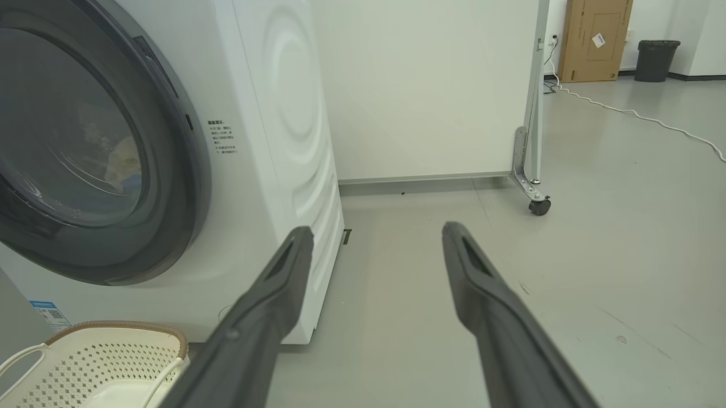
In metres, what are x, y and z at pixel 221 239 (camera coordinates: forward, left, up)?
(0.521, 0.218, -0.055)

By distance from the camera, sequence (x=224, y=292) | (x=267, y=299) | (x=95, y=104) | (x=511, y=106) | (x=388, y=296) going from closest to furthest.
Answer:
(x=267, y=299) < (x=95, y=104) < (x=224, y=292) < (x=388, y=296) < (x=511, y=106)

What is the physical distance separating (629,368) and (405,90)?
0.85 m

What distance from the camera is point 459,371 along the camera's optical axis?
0.59 metres

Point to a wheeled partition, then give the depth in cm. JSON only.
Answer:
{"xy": [420, 73], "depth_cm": 98.0}

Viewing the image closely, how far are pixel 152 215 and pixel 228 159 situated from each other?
15.2 cm

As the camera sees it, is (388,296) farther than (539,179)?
No

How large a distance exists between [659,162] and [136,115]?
1.66 metres

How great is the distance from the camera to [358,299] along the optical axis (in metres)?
0.77

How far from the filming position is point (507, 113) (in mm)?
1023

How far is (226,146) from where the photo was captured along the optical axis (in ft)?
1.44

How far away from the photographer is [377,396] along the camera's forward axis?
1.852ft

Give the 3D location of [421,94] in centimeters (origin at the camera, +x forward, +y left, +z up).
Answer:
(101.1, -18.0, 33.9)

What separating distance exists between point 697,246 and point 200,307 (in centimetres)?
116.2

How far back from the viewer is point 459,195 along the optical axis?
1152 mm

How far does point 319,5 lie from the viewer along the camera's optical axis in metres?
0.91

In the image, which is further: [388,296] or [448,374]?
[388,296]

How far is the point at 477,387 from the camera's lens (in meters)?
0.55

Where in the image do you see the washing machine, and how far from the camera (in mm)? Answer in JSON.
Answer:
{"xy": [274, 86], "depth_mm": 500}
